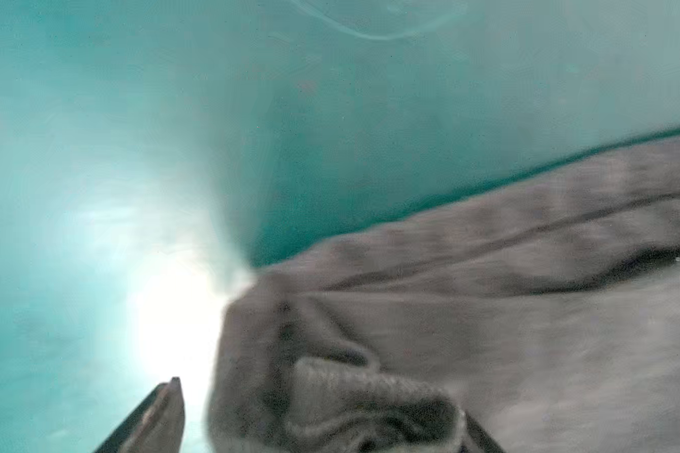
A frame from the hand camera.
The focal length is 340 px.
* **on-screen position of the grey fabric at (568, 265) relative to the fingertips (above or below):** above
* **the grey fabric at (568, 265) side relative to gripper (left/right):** right
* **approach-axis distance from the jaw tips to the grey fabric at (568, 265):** 4 cm
